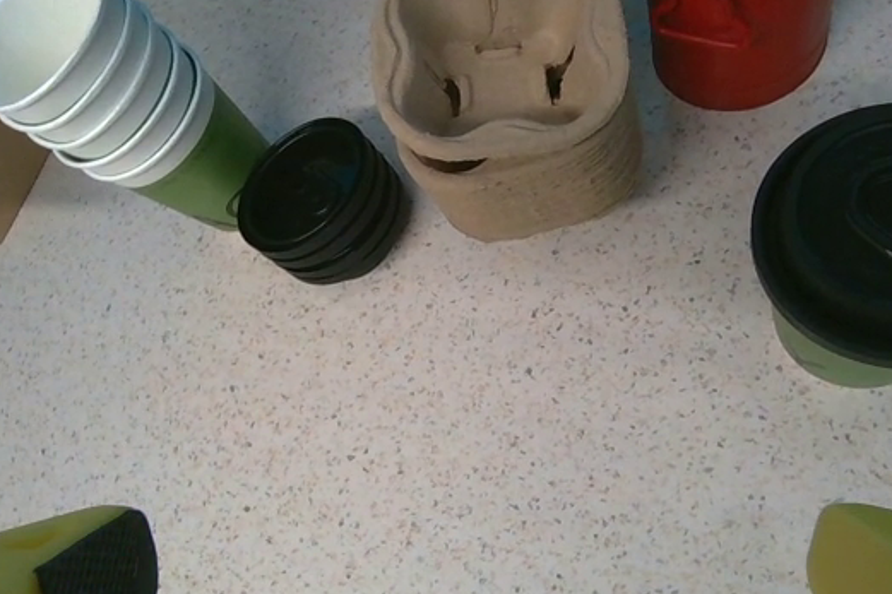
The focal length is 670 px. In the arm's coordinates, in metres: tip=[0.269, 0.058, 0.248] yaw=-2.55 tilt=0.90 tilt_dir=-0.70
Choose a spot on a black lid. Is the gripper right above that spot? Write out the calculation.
Black lid: pixel (884, 213)
Going straight down, the gripper lands at: (651, 558)
Gap right in the image ≈ 0.094 m
Gap up in the image ≈ 0.096 m
Image right, in the arm's axes = (cos(yaw), sin(yaw)) = (cos(-2.55), sin(-2.55)) = (-0.830, -0.558)
Image up, in the arm's axes = (-sin(yaw), cos(yaw)) = (0.558, -0.830)
Move = gap right × image right + gap up × image up = 0.094 × (-0.830, -0.558) + 0.096 × (0.558, -0.830) = (-0.024, -0.132) m
Goal = tip + move = (0.269, 0.058) + (-0.024, -0.132) = (0.245, -0.074) m
Length of the move = √((-0.024)² + (-0.132)²) = 0.134 m
Lined up (within 0.02 m)? 0.134 ≥ 0.02, so no
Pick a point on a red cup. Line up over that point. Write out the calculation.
Red cup: pixel (740, 17)
Going straight down, the gripper lands at: (651, 558)
Gap right in the image ≈ 0.070 m
Gap up in the image ≈ 0.218 m
Image right, in the arm's axes = (cos(yaw), sin(yaw)) = (cos(-2.55), sin(-2.55)) = (-0.830, -0.558)
Image up, in the arm's axes = (-sin(yaw), cos(yaw)) = (0.558, -0.830)
Move = gap right × image right + gap up × image up = 0.070 × (-0.830, -0.558) + 0.218 × (0.558, -0.830) = (0.064, -0.220) m
Goal = tip + move = (0.269, 0.058) + (0.064, -0.220) = (0.333, -0.162) m
Length of the move = √(0.064² + (-0.220)²) = 0.229 m
Lined up to begin with (within 0.02 m)? 0.229 ≥ 0.02, so no
